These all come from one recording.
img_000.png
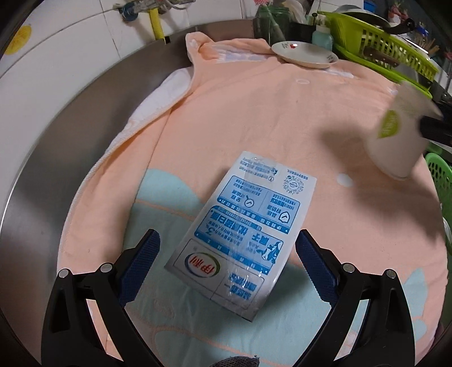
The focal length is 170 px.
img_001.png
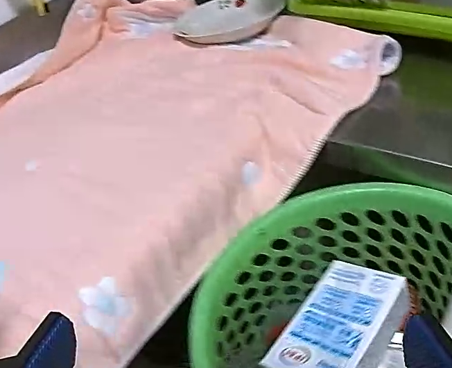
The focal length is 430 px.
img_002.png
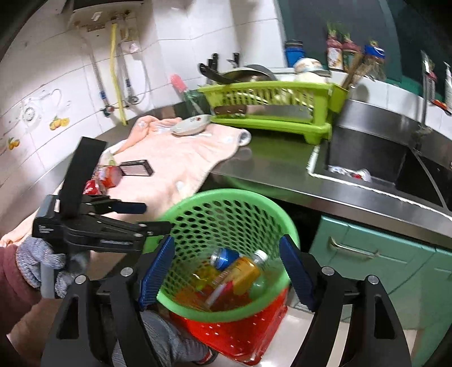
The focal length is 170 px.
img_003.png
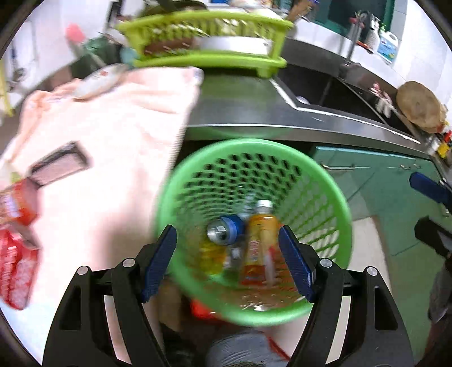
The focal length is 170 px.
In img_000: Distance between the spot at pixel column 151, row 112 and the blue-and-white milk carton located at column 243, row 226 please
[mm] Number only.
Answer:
201
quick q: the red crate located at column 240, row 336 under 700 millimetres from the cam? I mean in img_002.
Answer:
yes
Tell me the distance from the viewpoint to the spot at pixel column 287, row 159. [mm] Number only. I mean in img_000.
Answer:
181
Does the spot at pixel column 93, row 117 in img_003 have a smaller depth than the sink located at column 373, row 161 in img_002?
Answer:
yes
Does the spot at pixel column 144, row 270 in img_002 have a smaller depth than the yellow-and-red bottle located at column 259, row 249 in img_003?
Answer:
yes
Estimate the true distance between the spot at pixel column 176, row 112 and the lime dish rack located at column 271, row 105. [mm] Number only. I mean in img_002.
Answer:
497
